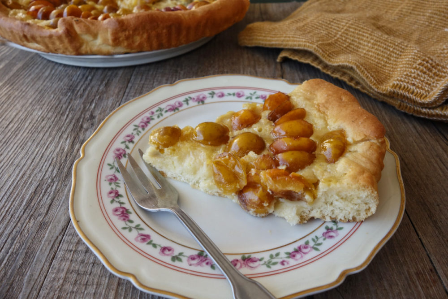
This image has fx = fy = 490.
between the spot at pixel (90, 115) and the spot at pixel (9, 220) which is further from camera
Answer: The spot at pixel (90, 115).
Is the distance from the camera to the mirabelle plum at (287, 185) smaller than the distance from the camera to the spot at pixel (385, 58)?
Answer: Yes.
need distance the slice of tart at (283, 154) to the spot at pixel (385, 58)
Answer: 14.9 centimeters.
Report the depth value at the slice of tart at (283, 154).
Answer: 27.7 centimeters.
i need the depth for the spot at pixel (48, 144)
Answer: 33.7 centimeters.
